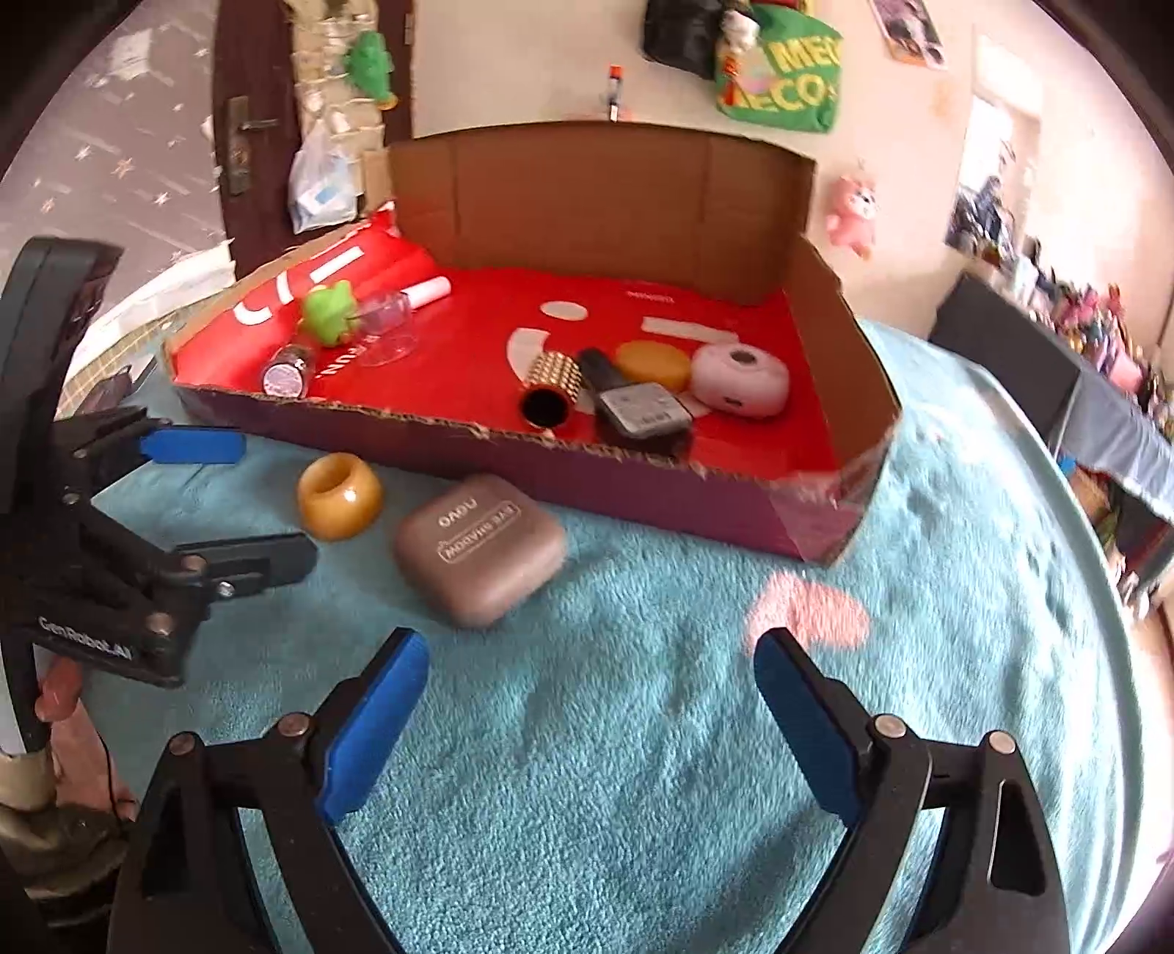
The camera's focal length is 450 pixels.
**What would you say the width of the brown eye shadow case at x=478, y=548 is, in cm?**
about 4.7 centimetres

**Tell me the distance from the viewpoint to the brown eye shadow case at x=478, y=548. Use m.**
about 0.133 metres

